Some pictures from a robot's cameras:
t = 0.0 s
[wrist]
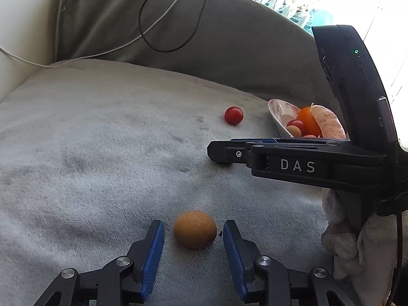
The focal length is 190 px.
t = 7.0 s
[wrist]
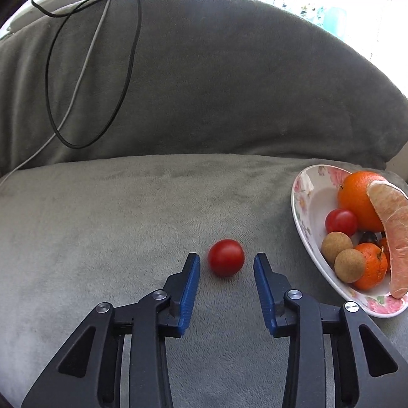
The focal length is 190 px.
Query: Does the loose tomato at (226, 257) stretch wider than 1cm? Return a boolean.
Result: True
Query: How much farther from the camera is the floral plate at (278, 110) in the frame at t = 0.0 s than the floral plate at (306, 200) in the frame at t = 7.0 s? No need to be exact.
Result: 12cm.
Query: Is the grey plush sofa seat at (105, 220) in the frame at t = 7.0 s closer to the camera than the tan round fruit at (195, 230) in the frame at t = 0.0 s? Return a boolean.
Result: False
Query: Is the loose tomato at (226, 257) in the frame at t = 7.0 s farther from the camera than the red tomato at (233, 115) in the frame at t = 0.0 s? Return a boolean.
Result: False
